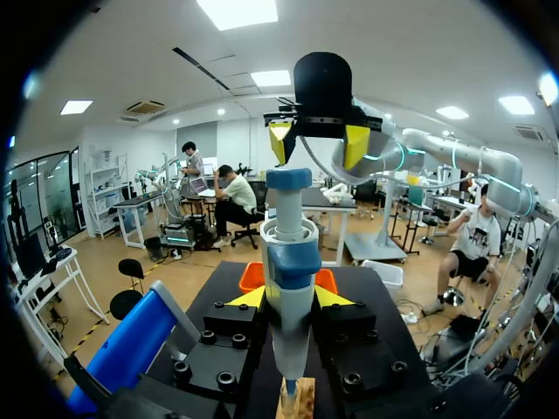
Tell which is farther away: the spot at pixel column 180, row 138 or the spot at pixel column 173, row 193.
spot at pixel column 180, row 138
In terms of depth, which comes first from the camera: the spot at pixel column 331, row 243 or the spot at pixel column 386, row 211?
spot at pixel column 386, row 211
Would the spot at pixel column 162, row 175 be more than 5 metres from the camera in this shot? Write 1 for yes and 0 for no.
0
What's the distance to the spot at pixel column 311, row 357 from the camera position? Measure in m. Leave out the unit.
0.36
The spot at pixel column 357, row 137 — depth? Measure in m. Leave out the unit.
0.17
